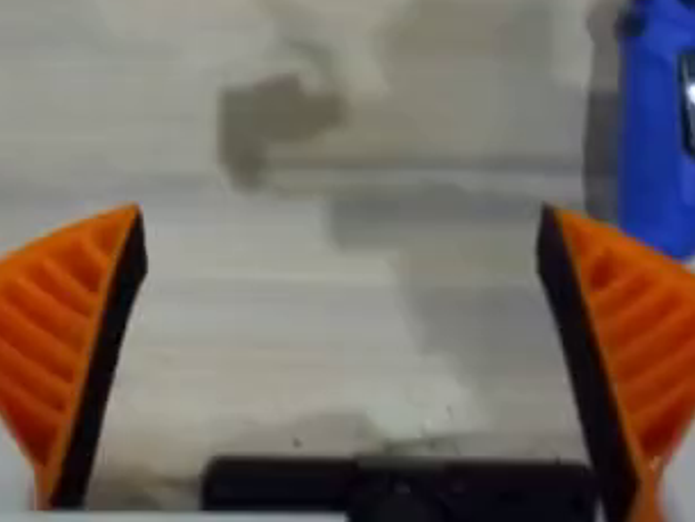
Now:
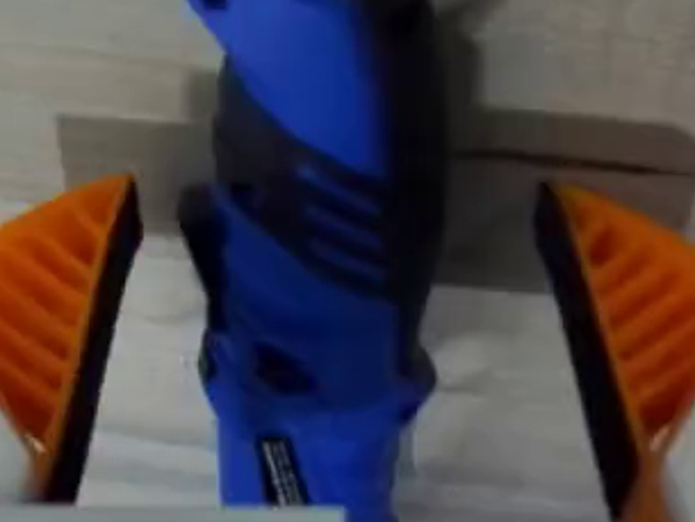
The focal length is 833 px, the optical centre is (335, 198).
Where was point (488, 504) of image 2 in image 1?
out of view
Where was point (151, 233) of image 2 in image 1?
out of view
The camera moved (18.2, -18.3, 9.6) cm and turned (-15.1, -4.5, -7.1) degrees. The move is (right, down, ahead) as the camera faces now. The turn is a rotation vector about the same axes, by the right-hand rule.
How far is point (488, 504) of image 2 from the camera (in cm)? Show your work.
Same point in image 1: out of view, so can't triangulate
Depth ~ 26.3 cm
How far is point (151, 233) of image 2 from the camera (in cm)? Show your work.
Same point in image 1: out of view, so can't triangulate
Depth ~ 22.3 cm
